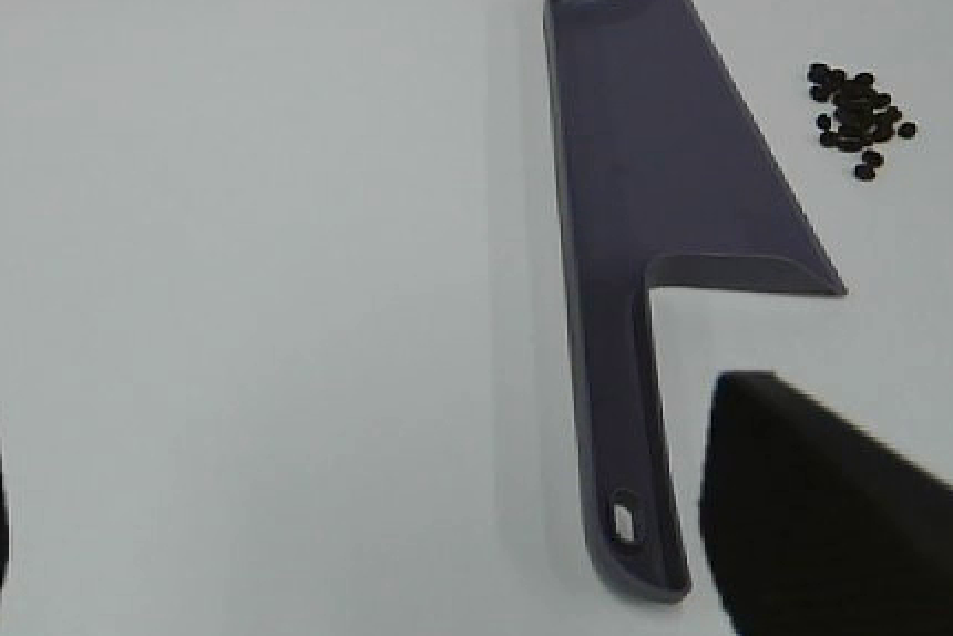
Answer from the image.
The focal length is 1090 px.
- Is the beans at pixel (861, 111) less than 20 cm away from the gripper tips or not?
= no
